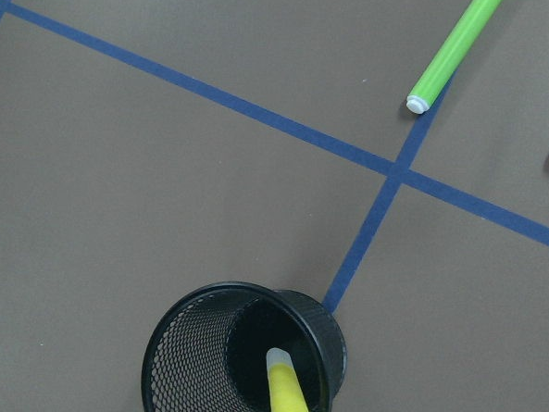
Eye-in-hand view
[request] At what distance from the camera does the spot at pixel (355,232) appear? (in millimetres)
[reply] 279 millimeters from the camera.
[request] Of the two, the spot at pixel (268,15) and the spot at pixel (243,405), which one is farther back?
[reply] The more distant is the spot at pixel (268,15).
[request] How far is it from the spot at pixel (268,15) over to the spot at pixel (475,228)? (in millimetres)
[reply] Around 211 millimeters, point to point.
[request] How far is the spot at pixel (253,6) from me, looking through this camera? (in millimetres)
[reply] The spot at pixel (253,6) sits about 330 millimeters away.
